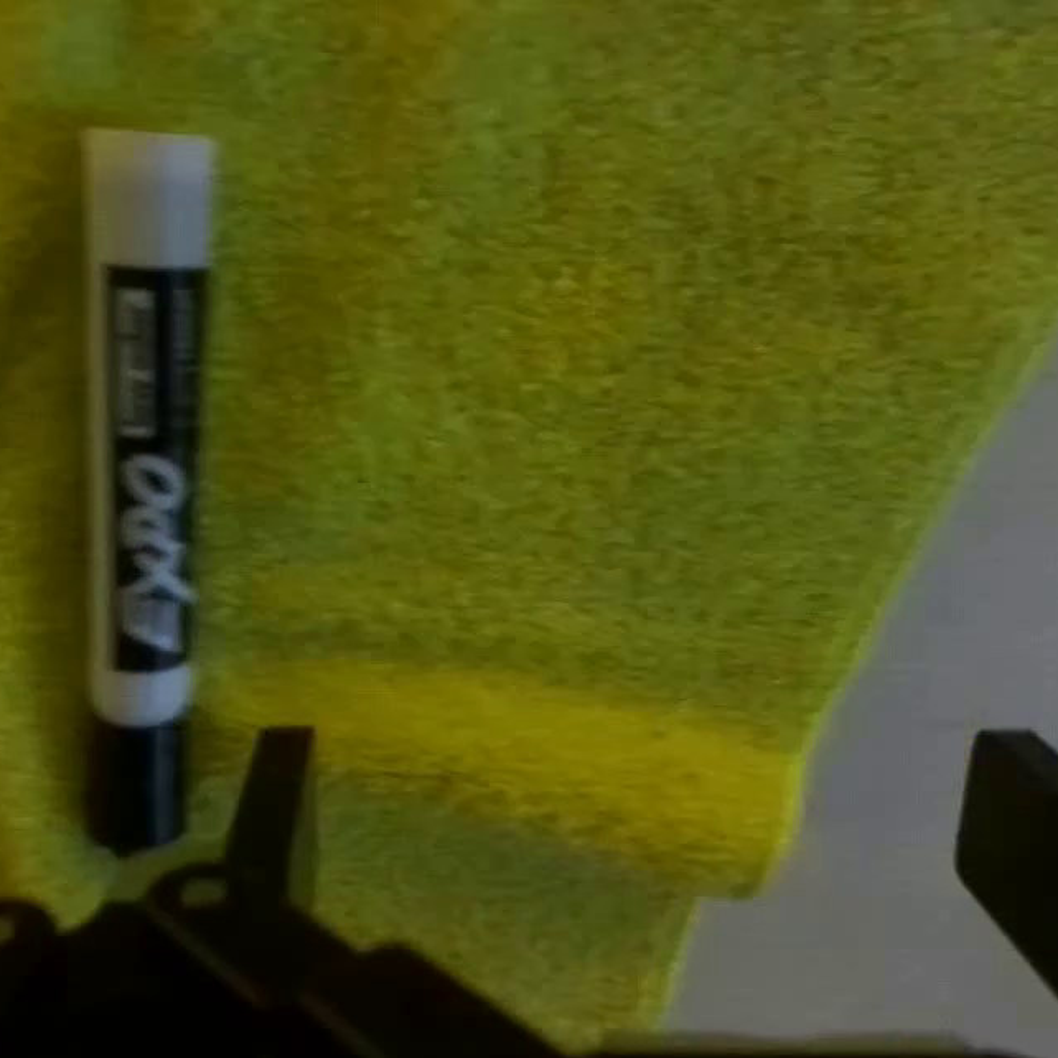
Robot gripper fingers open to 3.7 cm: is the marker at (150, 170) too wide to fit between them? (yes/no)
no
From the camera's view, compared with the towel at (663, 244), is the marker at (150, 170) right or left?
left
